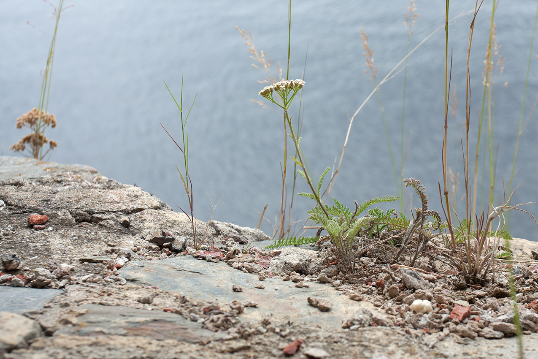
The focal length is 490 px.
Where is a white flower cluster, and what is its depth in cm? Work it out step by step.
Pixel: (282, 86)
Edge pixels: (258, 92), (304, 81)
Size in pixels = √((304 − 258)² + (92 − 81)²) = 47 px
True size ≈ 5.1 cm
Depth = focal length × true size ÷ size in pixels = 490 × 5.1 ÷ 47 = 53.2 cm
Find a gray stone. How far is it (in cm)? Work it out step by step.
Pixel: (222, 290)
Edge pixels: (123, 266), (371, 305)
Size in pixels = √((371 − 123)² + (305 − 266)²) = 251 px
True size ≈ 24.6 cm
Depth = focal length × true size ÷ size in pixels = 490 × 24.6 ÷ 251 = 48.0 cm
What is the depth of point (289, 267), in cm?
55.6
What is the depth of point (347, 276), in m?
0.524
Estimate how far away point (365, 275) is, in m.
0.531
